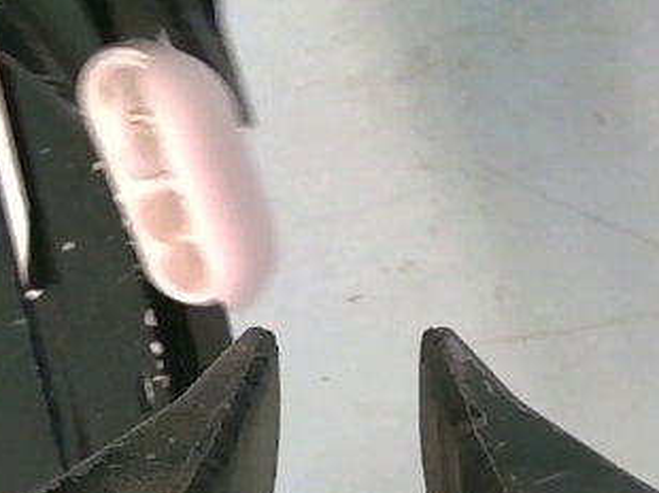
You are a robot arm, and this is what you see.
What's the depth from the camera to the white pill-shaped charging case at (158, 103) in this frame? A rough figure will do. 213 mm.
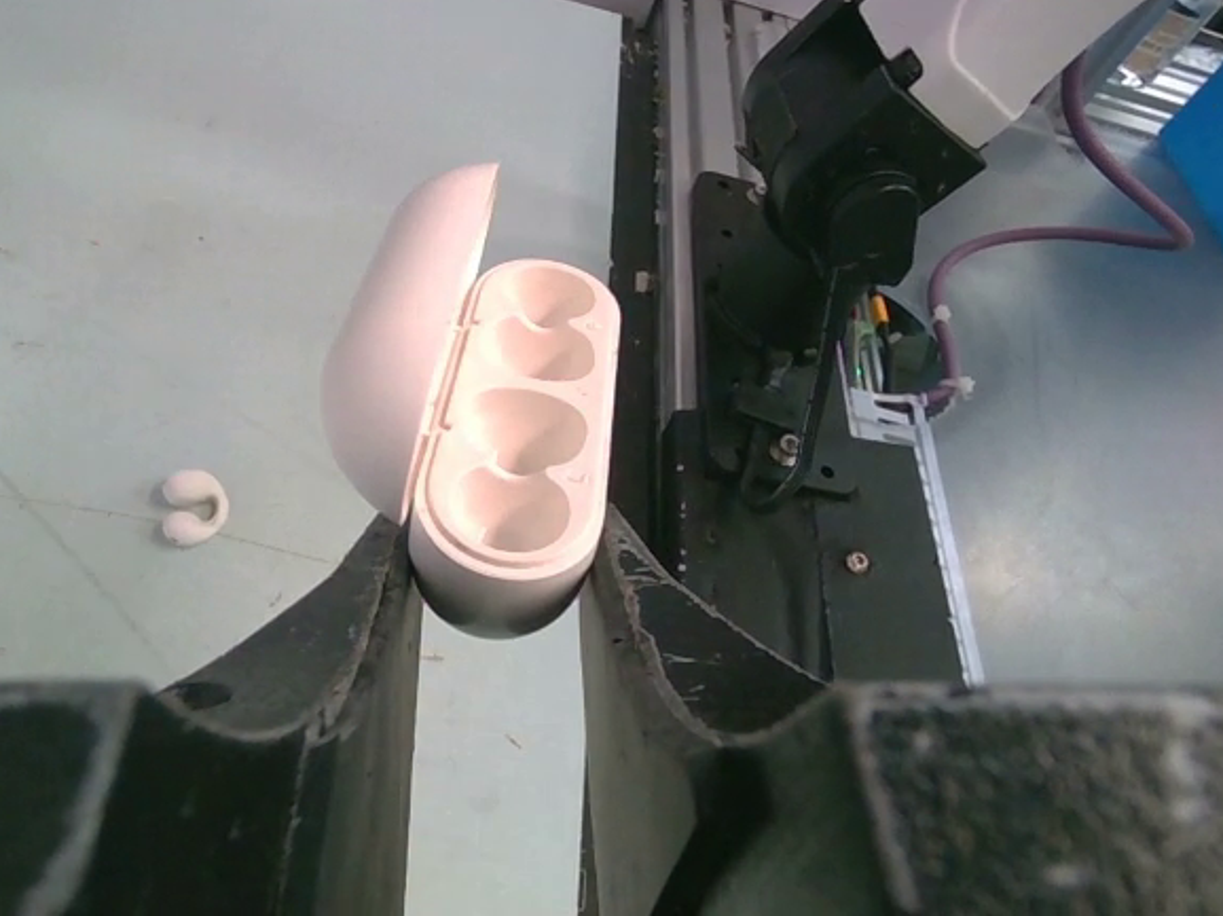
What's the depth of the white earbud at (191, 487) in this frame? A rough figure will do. 325 mm.
